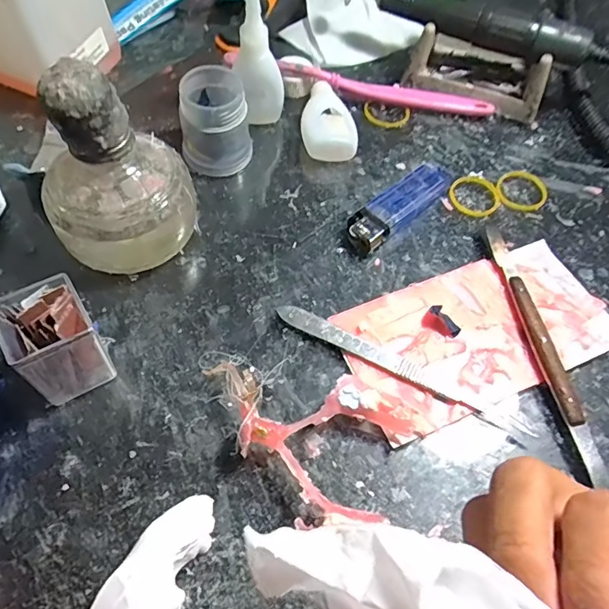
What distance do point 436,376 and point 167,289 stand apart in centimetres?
15.2

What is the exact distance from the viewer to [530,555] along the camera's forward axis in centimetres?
11.8

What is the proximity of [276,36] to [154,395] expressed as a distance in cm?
30.8

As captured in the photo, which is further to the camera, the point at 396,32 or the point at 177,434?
the point at 396,32

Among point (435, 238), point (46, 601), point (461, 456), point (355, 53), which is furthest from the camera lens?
point (355, 53)

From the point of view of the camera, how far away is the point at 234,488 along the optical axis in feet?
0.74

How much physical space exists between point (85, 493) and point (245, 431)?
77 millimetres

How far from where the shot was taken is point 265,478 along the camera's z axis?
0.23 metres

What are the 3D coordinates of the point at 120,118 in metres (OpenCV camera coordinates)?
(-0.084, -0.085, 0.228)

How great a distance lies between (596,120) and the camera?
0.35 metres

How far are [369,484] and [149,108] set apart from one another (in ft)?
0.93

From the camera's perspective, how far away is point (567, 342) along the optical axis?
267 millimetres

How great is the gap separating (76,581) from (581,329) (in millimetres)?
272

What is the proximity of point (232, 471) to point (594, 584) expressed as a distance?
15.5 cm

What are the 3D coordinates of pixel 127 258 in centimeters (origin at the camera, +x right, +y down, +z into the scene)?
(-9.7, -2.5, 27.4)

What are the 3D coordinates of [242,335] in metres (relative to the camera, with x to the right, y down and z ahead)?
(-0.033, 0.016, 0.264)

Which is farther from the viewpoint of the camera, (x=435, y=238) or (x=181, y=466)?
(x=435, y=238)

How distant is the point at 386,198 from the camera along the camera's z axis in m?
0.30

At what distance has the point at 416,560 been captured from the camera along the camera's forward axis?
0.336 feet

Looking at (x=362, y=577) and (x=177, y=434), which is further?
(x=177, y=434)

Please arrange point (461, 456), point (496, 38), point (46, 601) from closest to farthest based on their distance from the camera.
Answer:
point (46, 601) < point (461, 456) < point (496, 38)

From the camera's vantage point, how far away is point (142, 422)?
23.9 centimetres

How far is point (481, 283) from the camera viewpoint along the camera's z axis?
283 mm
